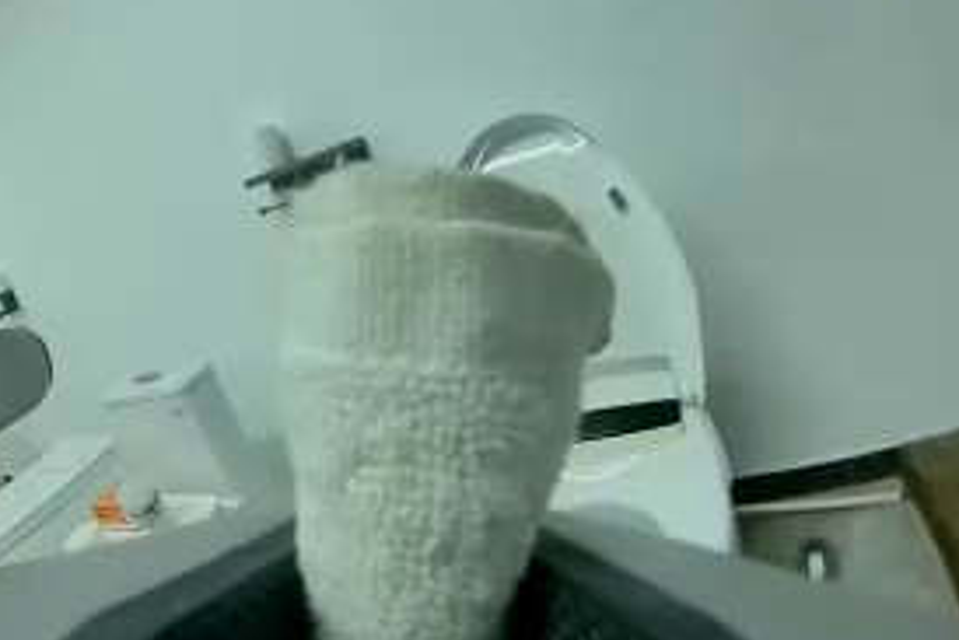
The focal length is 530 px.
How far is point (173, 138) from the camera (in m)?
1.34
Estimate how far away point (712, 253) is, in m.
0.94
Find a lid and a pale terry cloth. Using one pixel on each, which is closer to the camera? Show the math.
Lid: at (551, 155), depth ≈ 86.8 cm
Pale terry cloth: at (449, 306), depth ≈ 6.8 cm
Depths: 6.8 < 86.8
Closer: pale terry cloth
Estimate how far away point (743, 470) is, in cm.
102.8
